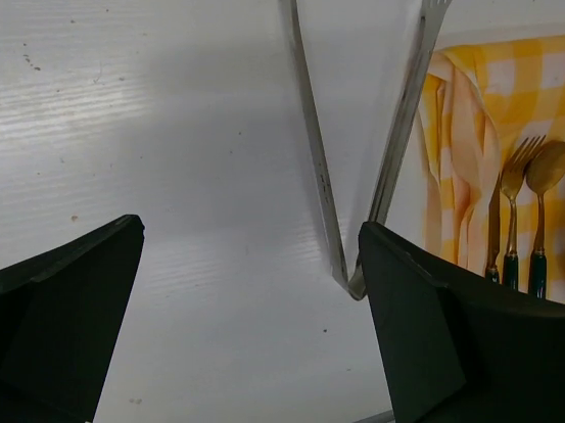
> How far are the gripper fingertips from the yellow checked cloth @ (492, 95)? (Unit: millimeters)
My estimate: 234 millimeters.
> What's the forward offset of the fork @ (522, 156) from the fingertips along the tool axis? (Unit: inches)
I'd say 5.6 inches.
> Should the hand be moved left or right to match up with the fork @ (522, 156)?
Right, that's it.
